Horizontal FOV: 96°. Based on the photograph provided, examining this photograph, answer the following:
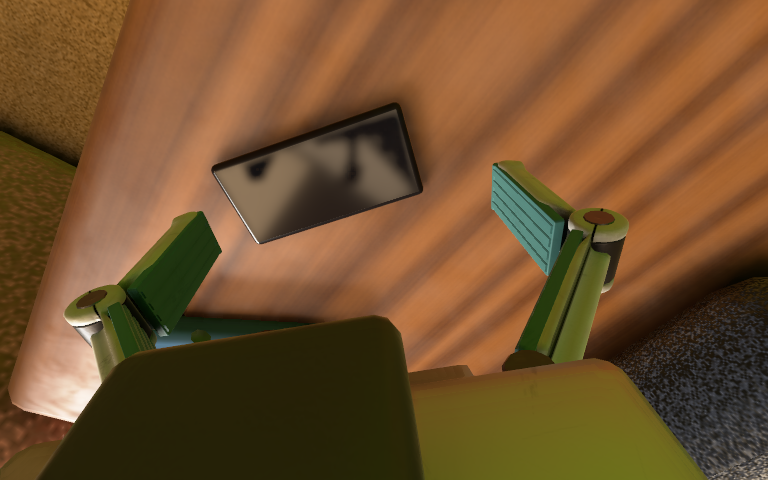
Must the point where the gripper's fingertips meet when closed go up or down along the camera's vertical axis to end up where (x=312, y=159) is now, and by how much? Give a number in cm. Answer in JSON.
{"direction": "up", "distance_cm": 3.3}

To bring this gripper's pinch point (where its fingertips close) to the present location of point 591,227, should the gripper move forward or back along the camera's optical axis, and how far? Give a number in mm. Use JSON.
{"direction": "back", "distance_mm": 63}

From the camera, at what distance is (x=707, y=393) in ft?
0.805

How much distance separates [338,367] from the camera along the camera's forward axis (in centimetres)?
3.2

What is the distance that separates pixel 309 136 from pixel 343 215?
0.179 ft

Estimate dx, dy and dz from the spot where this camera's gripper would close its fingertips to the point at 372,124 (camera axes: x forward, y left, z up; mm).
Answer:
(26, -10, 51)

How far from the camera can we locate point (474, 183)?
0.231 meters

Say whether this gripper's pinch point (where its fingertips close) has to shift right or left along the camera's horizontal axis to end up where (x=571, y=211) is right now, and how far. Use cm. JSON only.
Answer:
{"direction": "right", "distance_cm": 8.1}

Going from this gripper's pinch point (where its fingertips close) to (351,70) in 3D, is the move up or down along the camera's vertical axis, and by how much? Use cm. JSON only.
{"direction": "up", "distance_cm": 7.8}

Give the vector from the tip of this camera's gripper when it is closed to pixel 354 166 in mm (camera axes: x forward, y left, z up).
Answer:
(39, 2, 30)

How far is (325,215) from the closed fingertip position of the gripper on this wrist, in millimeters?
60

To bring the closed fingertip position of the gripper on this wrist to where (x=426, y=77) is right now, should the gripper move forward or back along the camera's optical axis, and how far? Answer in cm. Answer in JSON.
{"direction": "forward", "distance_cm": 2.2}

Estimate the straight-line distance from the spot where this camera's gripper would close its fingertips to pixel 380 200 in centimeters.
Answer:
5.5

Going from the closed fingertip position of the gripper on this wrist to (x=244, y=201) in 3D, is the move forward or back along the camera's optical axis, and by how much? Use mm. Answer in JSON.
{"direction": "forward", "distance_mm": 46}

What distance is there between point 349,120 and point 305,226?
75 millimetres

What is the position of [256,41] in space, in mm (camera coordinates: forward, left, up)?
(179, 66, 103)

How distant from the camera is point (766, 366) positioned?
229 mm

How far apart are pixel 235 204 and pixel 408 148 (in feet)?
0.372

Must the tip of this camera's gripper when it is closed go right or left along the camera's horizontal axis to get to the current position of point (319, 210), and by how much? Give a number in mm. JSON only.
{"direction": "left", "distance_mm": 26}

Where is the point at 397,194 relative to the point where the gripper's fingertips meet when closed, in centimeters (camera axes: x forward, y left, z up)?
(5.1, -2.5, 1.4)
